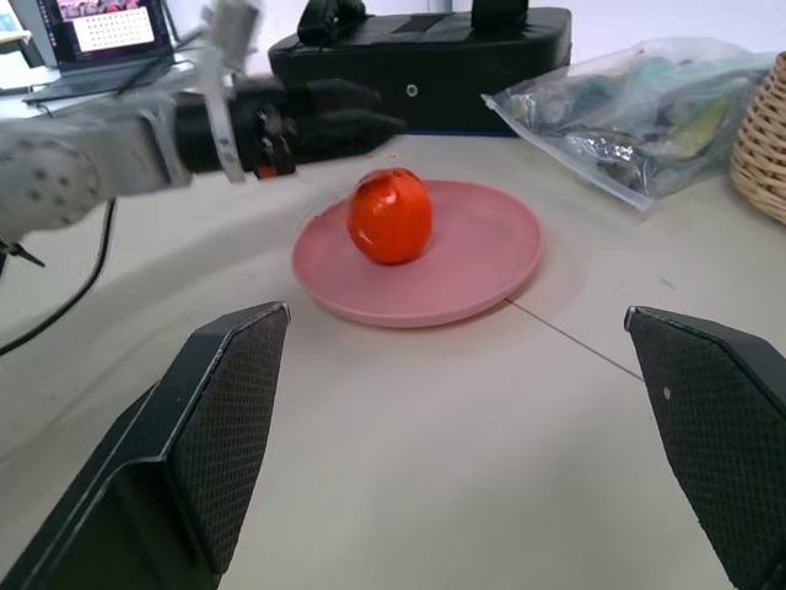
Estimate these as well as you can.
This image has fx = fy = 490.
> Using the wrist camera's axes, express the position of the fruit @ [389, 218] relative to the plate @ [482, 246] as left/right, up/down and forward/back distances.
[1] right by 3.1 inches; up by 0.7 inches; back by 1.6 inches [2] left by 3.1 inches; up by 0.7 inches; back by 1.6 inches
2
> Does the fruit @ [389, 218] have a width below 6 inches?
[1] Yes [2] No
1
